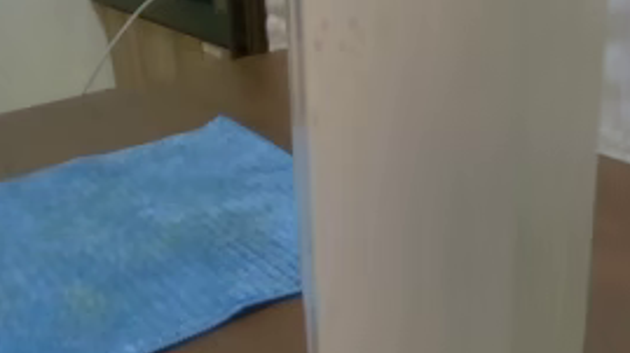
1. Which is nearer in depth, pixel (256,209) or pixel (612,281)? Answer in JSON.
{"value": "pixel (612,281)"}
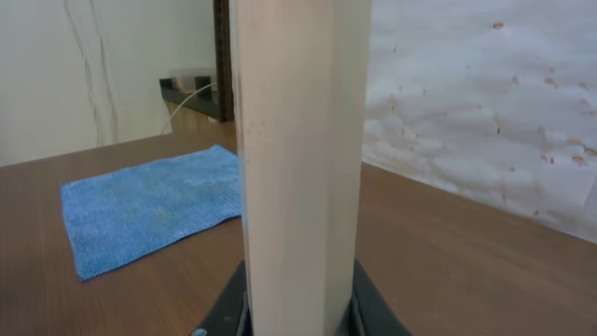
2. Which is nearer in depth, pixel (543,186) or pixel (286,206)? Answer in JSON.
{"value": "pixel (286,206)"}
